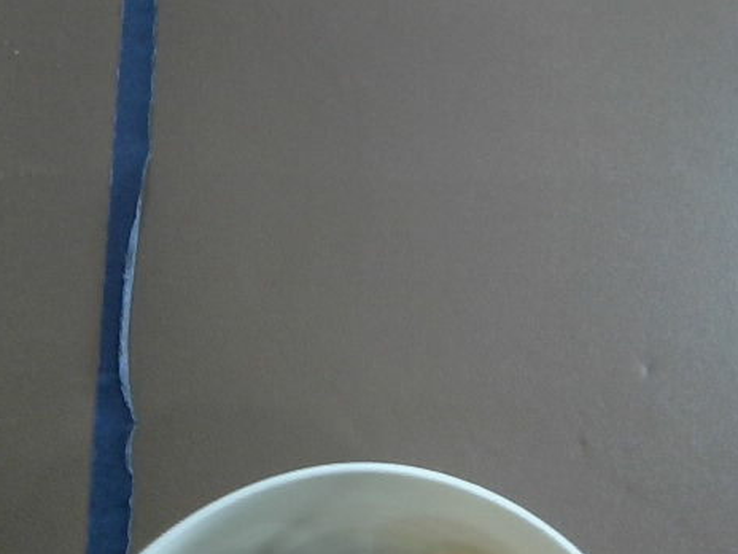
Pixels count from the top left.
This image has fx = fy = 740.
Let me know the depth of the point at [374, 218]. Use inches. Depth: 8.3 in.
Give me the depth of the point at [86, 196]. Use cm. Roughly 19.9 cm from the viewpoint.
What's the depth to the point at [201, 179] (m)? It's roughly 0.206 m from the lens.
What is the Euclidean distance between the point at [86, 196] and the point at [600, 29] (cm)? About 16.7 cm, straight-line.
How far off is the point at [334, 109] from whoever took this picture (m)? That's 0.219 m.
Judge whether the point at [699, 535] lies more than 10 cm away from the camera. Yes
